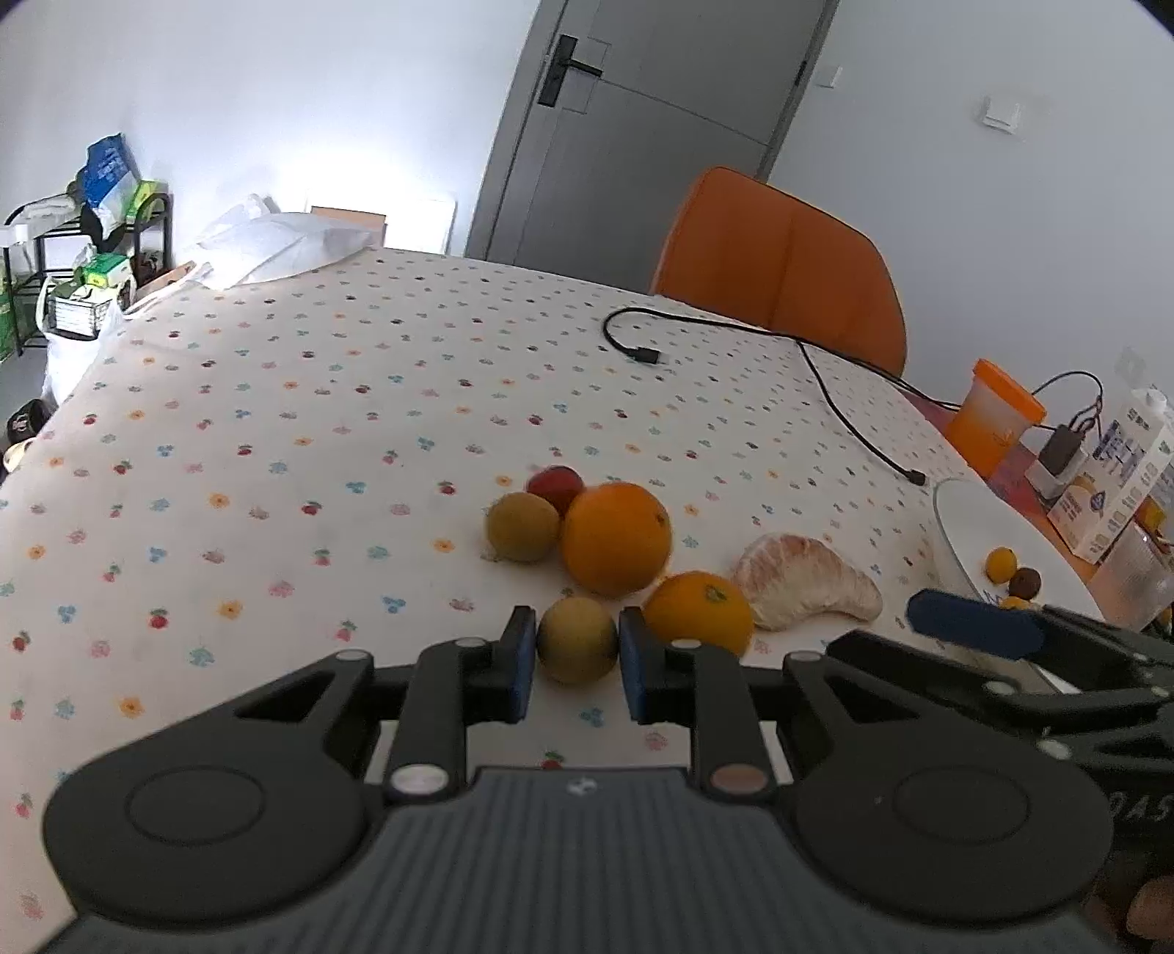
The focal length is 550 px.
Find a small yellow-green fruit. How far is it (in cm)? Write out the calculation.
Location: (519, 525)
Edges: (485, 524), (558, 530)
Span in pixels = sqrt((558 - 485)^2 + (530 - 524)^2) = 73 px
True span: about 2.6 cm
Distance = focal length * true span / span in pixels = 550 * 2.6 / 73 = 19.6 cm
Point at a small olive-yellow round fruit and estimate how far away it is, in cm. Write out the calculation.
Location: (577, 630)
Edges: (577, 596), (577, 684)
Span in pixels = 684 - 596 = 88 px
True span: about 2.4 cm
Distance = focal length * true span / span in pixels = 550 * 2.4 / 88 = 15.0 cm
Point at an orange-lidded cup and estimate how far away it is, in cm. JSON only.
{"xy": [996, 412], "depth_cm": 45.4}
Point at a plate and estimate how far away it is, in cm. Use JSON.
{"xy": [976, 521], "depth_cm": 32.3}
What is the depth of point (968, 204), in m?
0.872
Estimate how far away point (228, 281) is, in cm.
29.0
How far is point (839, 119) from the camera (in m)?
1.224
